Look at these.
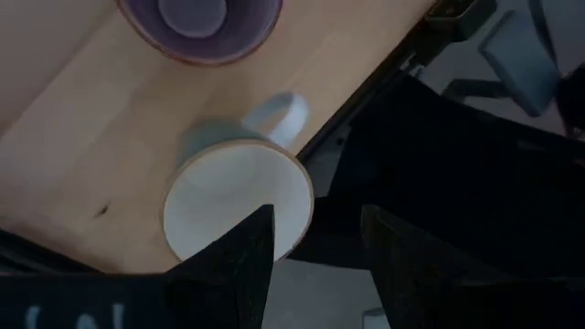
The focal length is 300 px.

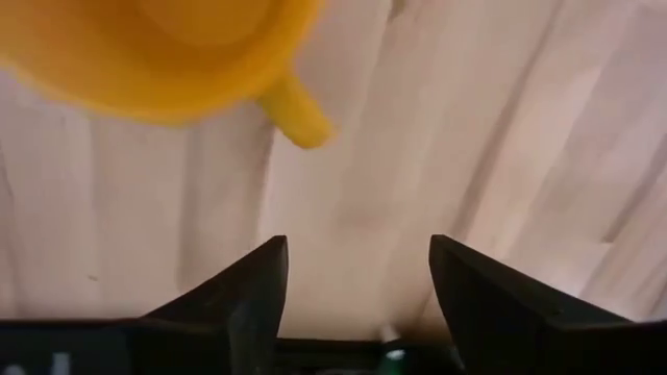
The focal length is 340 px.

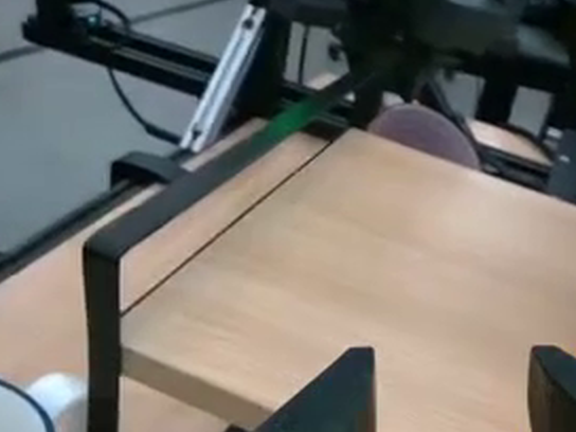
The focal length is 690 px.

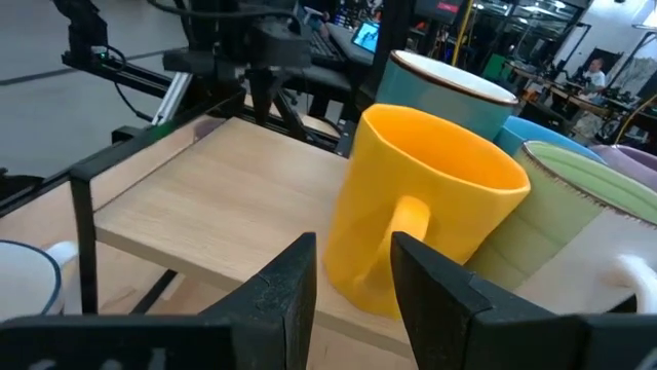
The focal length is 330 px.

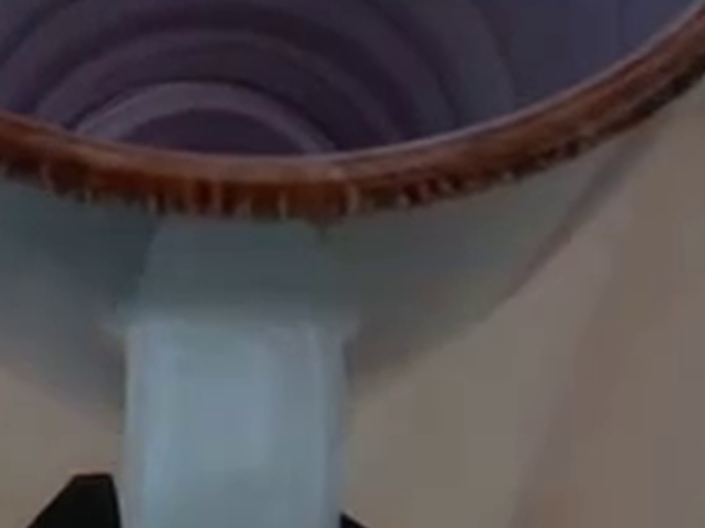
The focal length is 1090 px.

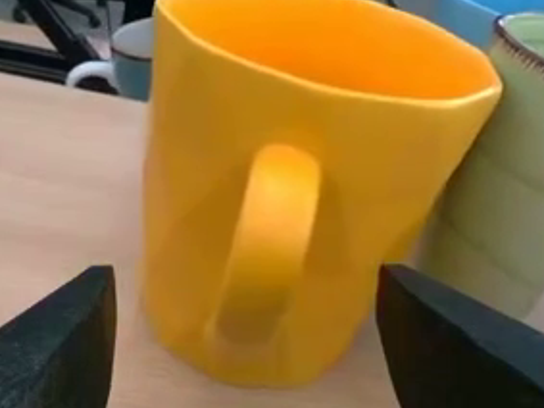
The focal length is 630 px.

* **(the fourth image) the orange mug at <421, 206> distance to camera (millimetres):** 139
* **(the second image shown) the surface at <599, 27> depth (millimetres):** 185
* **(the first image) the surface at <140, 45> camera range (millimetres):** 236
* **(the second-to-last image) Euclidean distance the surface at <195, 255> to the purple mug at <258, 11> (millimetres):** 78
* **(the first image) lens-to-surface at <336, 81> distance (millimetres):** 312
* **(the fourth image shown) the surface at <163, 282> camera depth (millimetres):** 328
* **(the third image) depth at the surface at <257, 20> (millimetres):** 658
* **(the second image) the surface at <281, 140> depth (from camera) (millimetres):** 183
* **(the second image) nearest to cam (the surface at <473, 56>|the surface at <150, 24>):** surface at <150, 24>
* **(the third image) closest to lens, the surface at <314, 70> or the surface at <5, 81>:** surface at <314, 70>
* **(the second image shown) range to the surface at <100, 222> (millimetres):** 185
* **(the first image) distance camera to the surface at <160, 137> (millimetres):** 266
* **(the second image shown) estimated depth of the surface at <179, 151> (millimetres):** 176
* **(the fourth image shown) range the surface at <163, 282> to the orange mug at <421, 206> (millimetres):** 290
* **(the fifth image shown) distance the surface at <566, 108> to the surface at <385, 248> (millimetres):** 14
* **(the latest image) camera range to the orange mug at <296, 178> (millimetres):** 124
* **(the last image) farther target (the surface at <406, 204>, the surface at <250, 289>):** surface at <406, 204>
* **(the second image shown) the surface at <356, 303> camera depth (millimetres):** 244
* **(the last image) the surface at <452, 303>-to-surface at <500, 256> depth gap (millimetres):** 82
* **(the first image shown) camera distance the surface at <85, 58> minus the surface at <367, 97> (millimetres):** -106
